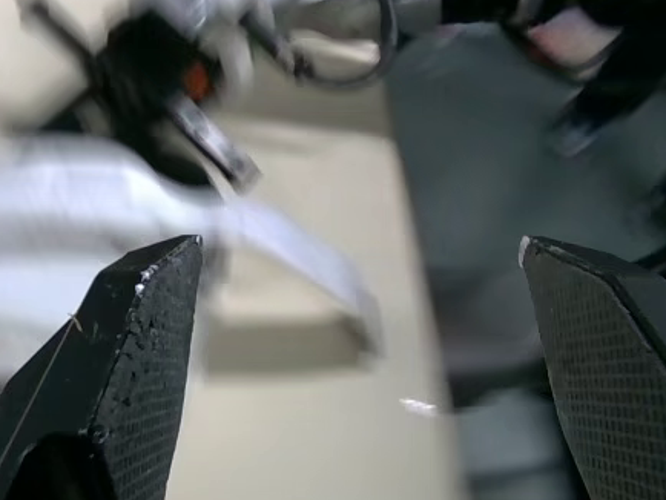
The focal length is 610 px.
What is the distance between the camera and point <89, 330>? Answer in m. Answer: 0.069 metres.
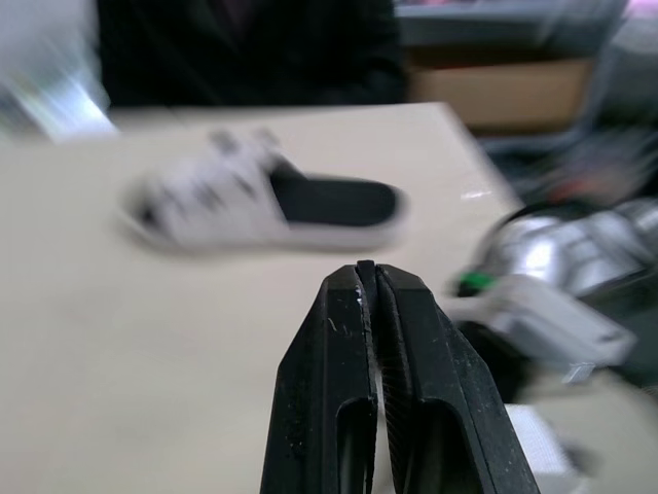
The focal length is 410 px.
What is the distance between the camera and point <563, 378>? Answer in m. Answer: 0.167 metres.
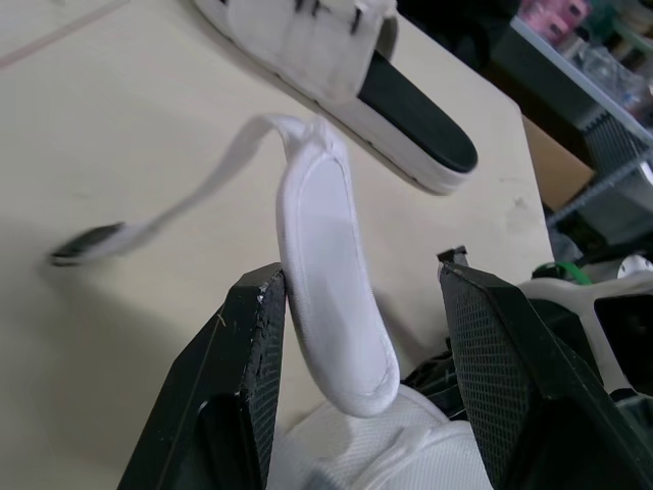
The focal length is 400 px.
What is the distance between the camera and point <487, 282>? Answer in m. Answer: 0.083 metres.
